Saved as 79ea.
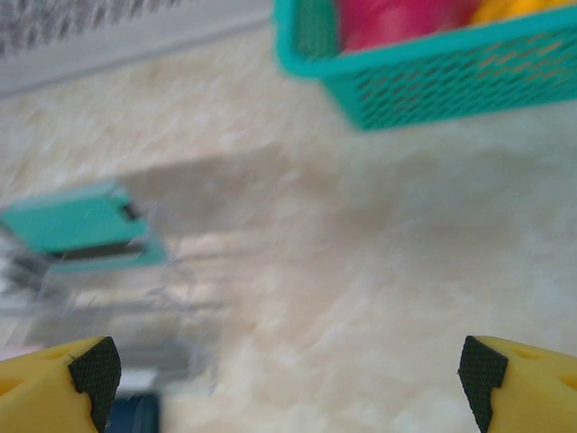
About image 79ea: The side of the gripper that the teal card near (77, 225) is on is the left.
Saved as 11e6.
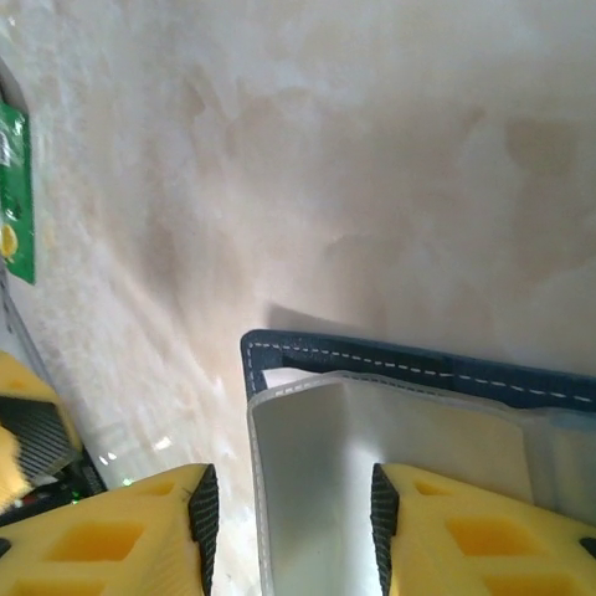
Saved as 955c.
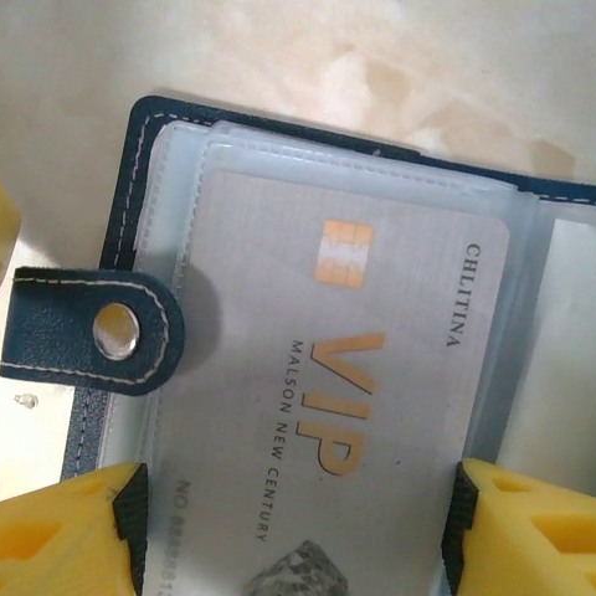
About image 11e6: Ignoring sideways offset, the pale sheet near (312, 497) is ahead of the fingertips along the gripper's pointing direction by 1.1 cm.
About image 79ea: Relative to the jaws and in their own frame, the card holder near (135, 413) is 10.4 cm left, 15.0 cm down and 9.0 cm forward.
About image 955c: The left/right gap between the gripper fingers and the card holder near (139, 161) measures 3.2 cm left.
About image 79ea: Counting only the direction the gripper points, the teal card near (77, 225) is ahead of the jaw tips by 12.3 cm.
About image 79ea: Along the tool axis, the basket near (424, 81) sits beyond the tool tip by 18.0 cm.
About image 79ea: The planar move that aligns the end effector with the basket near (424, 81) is 9.0 cm right and 5.4 cm up.
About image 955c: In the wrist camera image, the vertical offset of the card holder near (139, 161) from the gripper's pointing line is 5.5 cm up.
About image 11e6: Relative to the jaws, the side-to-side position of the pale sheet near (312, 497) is 0.4 cm right.
